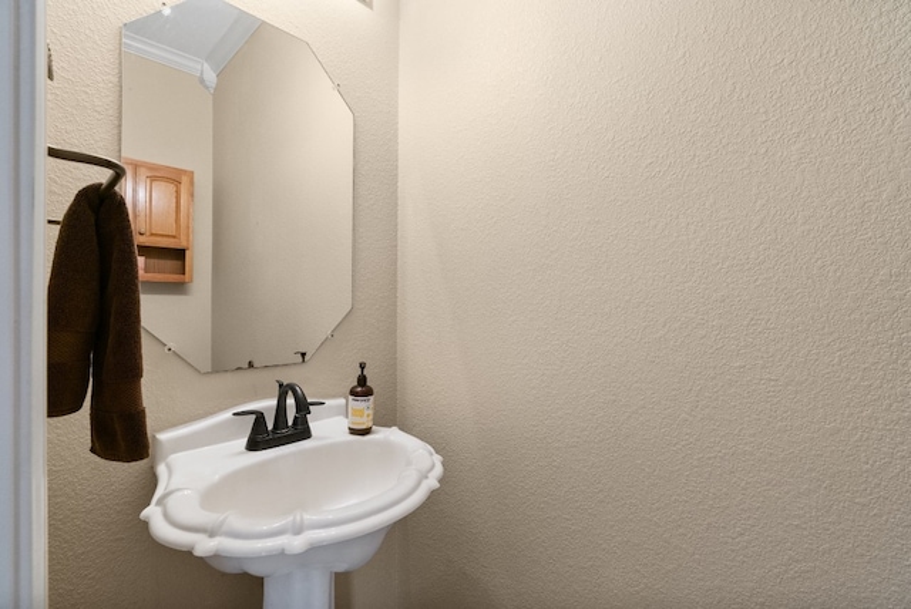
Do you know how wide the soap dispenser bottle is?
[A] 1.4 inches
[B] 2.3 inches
B
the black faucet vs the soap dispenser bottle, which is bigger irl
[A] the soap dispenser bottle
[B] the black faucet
B
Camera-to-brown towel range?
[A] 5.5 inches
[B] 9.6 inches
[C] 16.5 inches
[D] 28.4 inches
D
